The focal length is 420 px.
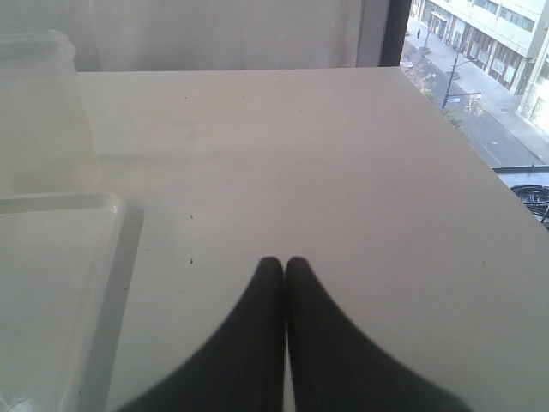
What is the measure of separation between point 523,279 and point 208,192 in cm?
29.8

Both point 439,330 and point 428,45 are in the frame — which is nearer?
point 439,330

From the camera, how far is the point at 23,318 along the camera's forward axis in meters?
0.309

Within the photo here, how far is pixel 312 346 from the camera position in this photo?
77 millimetres

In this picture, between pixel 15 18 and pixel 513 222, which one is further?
pixel 15 18

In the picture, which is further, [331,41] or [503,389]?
[331,41]

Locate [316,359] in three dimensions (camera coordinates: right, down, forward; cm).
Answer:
(0.7, 3.0, 7.2)

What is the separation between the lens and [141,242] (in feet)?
1.249

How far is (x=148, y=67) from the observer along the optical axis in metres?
0.809

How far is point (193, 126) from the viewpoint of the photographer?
0.577m

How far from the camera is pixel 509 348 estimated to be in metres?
0.296

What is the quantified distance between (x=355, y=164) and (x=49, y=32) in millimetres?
351

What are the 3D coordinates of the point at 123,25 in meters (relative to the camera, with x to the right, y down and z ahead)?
(-0.269, -0.287, 0.766)

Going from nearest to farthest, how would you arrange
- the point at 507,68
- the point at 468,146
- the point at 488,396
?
1. the point at 488,396
2. the point at 468,146
3. the point at 507,68

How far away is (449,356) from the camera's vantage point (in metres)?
0.290

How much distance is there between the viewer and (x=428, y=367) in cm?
28.3

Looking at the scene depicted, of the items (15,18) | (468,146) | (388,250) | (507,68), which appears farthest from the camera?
(507,68)

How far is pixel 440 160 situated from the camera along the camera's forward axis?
1.674 feet

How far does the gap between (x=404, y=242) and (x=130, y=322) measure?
24.0cm

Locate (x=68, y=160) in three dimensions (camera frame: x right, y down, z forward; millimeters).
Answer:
(-204, -24, 424)

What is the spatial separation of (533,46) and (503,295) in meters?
1.886

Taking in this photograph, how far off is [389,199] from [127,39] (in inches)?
23.12

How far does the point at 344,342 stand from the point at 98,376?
254 millimetres
